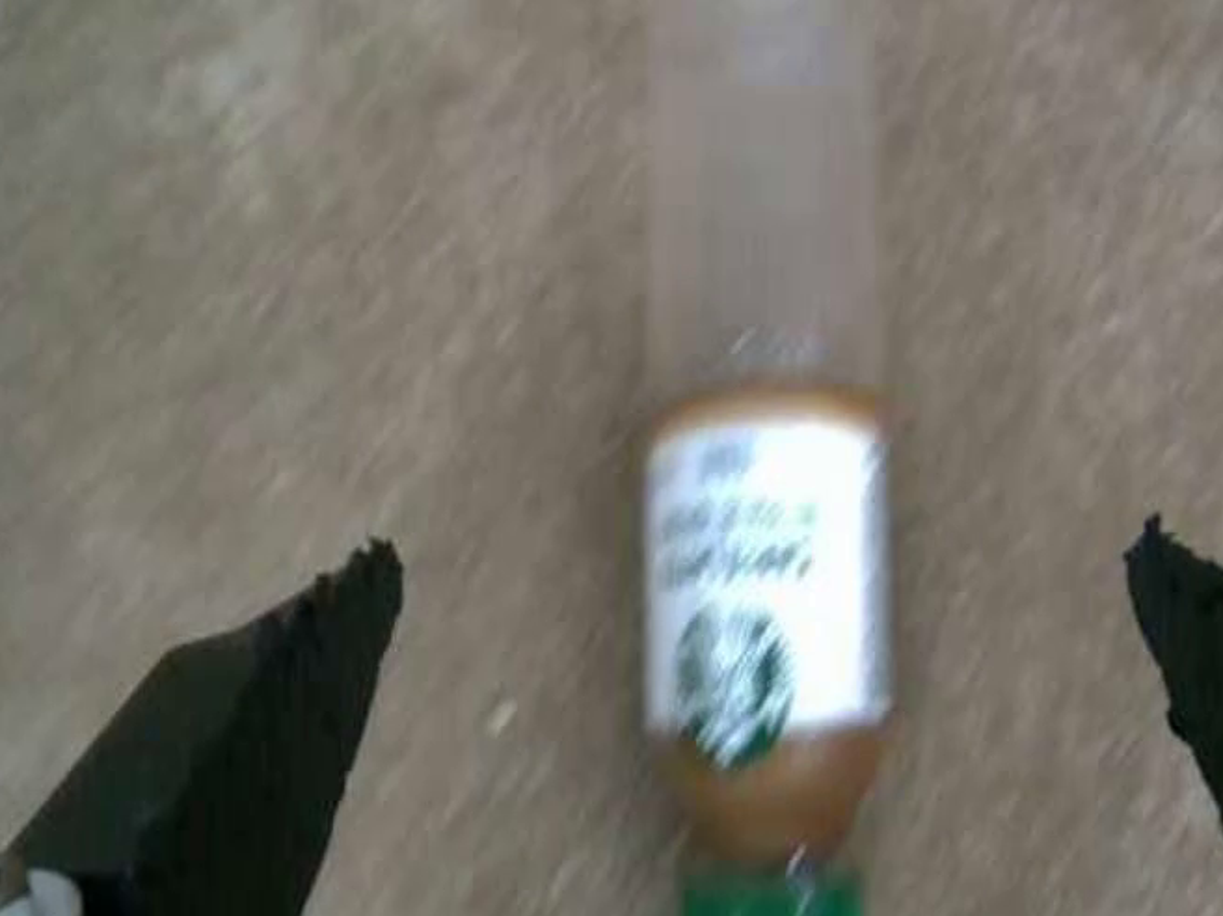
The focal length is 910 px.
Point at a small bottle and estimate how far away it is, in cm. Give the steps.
Pixel: (767, 499)
Edges: (646, 453), (885, 453)
Apparent span = 885 - 646 = 239 px
True span: about 4.9 cm
Distance from the camera = focal length * true span / apparent span = 910 * 4.9 / 239 = 18.7 cm
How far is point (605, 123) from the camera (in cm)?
23.3
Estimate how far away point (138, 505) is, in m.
0.210
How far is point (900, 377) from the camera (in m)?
0.238
